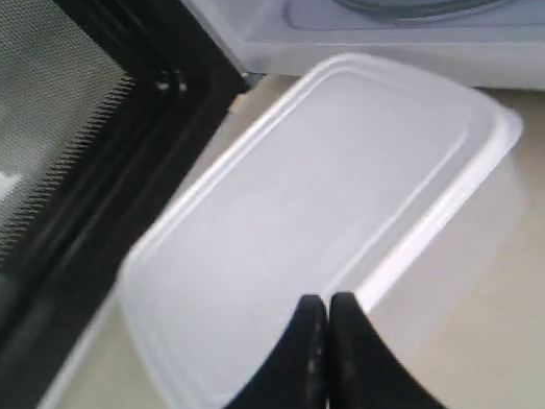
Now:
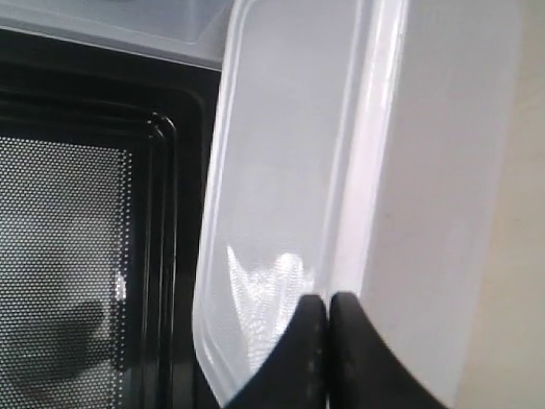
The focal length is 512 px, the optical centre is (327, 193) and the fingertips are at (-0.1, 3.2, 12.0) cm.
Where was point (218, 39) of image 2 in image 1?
[265, 59]
